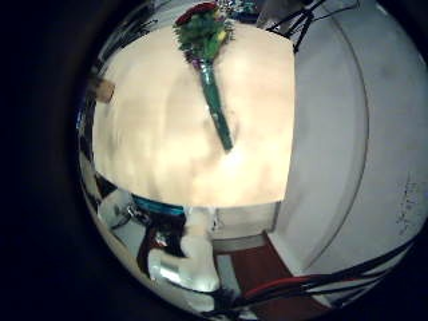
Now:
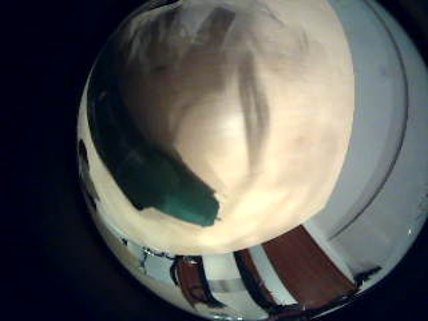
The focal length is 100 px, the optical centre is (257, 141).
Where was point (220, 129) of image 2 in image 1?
[240, 130]
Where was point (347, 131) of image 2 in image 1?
[287, 146]
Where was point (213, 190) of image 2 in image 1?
[232, 146]
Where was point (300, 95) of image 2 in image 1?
[261, 128]
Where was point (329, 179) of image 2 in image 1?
[279, 170]
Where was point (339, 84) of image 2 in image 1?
[280, 127]
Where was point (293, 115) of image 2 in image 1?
[258, 133]
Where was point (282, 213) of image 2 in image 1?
[251, 175]
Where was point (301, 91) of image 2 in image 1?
[261, 127]
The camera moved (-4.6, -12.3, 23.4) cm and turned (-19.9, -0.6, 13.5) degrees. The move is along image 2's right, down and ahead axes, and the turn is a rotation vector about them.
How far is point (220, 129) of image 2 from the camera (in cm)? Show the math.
Same point in image 1: (240, 130)
Lens distortion: small
Without the rotation = (240, 130) rotated by (19.9, 0.6, -13.5) degrees = (233, 97)
Parallax in y = 97 - 129 = -32 px
Pixels from centre = 97 - 141 = -44 px
Depth = (focal length * move down - pixels from centre * move ahead) / parallax = (100 * (-12.3) - (-44) * 23.4) / (-32) = (-1230 - (-1029.6)) / (-32) = -200.4 / (-32) = 6.3 cm
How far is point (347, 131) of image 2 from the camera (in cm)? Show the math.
Same point in image 1: (287, 146)
Lens distortion: too large to triangulate
Estimated depth ≈ 13.6 cm
